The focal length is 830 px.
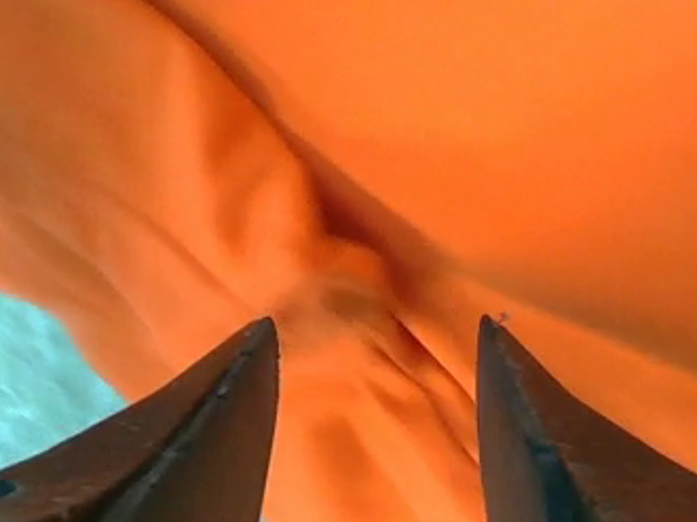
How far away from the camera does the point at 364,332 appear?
185mm

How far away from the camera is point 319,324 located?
0.189 metres

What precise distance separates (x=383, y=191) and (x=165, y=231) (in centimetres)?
5.9

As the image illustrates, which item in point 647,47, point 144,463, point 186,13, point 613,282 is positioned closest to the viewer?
point 144,463

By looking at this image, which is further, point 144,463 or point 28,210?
point 28,210

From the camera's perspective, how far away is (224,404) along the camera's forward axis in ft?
0.363

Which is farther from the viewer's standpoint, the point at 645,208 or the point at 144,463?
the point at 645,208

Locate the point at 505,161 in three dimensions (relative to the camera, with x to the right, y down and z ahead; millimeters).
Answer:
(30, -19, 156)

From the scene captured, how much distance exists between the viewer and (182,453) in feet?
0.301

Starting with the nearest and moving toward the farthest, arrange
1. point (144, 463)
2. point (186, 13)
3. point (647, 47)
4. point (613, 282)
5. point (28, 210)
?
point (144, 463), point (647, 47), point (613, 282), point (186, 13), point (28, 210)

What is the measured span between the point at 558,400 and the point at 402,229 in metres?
0.082

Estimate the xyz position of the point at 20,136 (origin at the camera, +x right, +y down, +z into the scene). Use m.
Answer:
(-0.086, -0.033, 0.223)

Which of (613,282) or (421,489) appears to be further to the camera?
(421,489)

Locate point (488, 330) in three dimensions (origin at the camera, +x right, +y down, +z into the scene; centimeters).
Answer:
(2.4, 1.2, 14.1)

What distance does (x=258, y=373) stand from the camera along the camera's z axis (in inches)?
5.32

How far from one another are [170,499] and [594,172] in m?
0.093

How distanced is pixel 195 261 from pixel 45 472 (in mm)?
120

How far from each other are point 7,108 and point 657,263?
16.8cm

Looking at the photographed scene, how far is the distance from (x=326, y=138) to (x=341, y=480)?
3.54 inches

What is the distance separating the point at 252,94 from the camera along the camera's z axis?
19.4 cm

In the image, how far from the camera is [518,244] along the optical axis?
16.2cm

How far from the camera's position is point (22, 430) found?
41.8 centimetres

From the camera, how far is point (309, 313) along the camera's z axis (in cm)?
18.8
